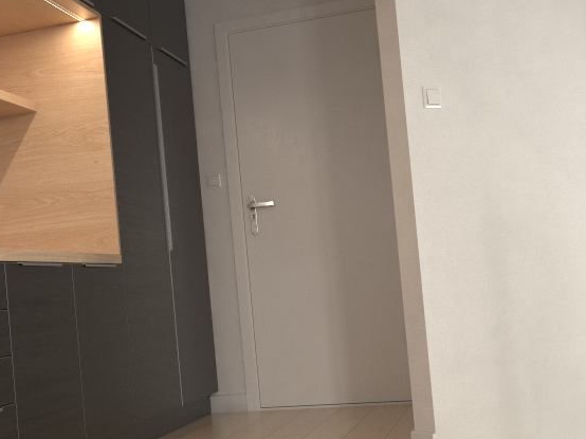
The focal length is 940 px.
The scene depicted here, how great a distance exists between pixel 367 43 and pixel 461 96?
63.3 inches

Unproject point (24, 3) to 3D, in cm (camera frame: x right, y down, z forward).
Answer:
(-108, -87, 375)

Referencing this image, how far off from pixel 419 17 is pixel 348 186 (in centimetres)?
167

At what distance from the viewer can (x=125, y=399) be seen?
3838mm

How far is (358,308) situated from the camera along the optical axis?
16.3 ft

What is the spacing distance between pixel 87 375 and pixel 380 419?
4.94 feet

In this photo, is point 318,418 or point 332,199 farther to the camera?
point 332,199

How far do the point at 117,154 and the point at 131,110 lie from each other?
0.31m

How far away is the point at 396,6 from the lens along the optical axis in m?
3.38

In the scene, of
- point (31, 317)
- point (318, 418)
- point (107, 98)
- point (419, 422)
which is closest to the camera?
point (31, 317)

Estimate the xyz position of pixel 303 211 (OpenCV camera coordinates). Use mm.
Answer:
(50, -44, 5051)

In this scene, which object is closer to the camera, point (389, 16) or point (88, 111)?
point (389, 16)

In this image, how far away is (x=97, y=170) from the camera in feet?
13.1

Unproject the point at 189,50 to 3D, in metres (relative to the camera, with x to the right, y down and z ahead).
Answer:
(-0.58, -0.94, 5.24)

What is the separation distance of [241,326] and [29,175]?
5.10 ft

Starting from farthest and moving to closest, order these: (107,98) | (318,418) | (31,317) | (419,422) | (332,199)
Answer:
(332,199) → (318,418) → (107,98) → (419,422) → (31,317)

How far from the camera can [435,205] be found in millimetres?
3381

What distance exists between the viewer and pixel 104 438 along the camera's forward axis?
3.71 m

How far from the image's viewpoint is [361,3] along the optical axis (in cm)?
504

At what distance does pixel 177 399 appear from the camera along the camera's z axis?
14.6ft

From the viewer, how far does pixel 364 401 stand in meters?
4.92

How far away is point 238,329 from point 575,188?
2.05m
